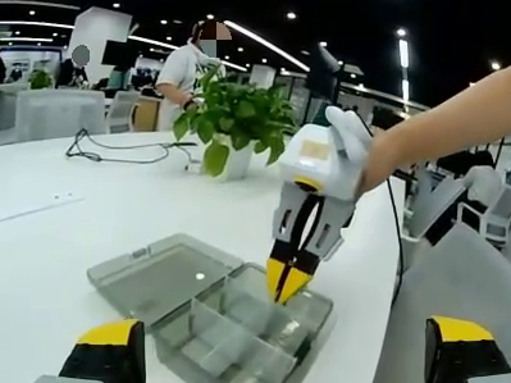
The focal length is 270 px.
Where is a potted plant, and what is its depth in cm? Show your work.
Pixel: (231, 123)
Endpoints: (205, 172), (260, 88)
Span in pixels = √((260 − 205)² + (172 − 88)²) = 100 px
Real span ≈ 26.8 cm
Distance from the camera = focal length × real span ÷ span in pixels = 270 × 26.8 ÷ 100 = 72.4 cm
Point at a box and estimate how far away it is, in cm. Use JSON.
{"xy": [238, 349], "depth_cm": 21.0}
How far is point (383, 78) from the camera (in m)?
4.98
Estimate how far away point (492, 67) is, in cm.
303.6
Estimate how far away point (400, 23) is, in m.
3.19
